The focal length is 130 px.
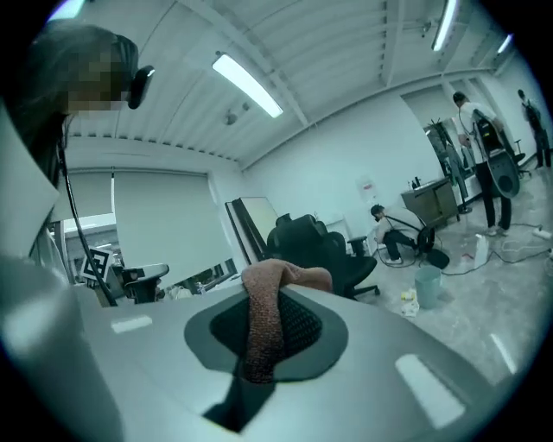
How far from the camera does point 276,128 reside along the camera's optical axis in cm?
253.5

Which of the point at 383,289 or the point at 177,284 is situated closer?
the point at 383,289

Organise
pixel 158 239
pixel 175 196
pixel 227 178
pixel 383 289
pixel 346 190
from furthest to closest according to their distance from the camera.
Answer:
pixel 227 178
pixel 346 190
pixel 175 196
pixel 158 239
pixel 383 289

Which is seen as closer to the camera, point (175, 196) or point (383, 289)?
point (383, 289)

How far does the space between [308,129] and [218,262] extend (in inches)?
131.83

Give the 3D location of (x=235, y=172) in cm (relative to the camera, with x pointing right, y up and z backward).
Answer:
(-99.1, 122.5, -332.3)

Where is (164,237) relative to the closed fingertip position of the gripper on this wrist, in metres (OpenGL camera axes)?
(-1.635, -0.249, -1.547)

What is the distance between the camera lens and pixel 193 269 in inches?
72.23

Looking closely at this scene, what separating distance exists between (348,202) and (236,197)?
2454 millimetres

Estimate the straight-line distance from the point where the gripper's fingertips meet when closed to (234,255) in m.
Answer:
2.675

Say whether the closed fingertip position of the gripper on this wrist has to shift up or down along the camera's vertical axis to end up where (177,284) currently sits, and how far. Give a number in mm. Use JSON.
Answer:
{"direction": "down", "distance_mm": 960}

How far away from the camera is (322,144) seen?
2.454 meters

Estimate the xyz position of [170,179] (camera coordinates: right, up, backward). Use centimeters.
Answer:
(-188.7, 72.2, -201.8)

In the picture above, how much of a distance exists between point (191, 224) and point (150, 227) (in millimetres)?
678

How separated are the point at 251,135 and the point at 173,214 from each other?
2.180 metres

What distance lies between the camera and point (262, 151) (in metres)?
3.014

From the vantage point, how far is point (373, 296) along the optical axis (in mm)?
1042

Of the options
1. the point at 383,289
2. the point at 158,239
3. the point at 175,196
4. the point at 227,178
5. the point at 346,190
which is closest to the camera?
the point at 383,289

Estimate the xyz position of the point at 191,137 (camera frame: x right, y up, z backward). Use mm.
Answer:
(-1458, 1446, -1916)

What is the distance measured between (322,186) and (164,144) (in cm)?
313.6

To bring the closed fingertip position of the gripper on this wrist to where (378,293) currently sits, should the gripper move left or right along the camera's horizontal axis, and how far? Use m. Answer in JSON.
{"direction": "right", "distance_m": 1.106}

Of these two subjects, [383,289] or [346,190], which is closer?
[383,289]

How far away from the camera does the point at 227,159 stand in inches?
120.55

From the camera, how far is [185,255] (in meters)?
1.811

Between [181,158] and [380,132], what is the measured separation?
3811 millimetres

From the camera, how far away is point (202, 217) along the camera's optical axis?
7.613 feet

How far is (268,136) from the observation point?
9.060 feet
